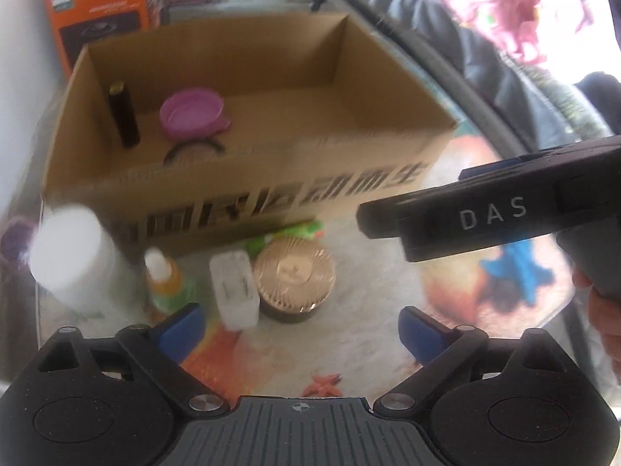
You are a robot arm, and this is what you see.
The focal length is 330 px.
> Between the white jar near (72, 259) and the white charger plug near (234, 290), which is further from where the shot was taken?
white charger plug
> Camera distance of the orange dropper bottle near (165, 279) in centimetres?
16.2
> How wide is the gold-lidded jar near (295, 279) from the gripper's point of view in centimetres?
5.5
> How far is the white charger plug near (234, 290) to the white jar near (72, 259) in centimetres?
10.0
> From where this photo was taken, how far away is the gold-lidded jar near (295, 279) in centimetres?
21.2
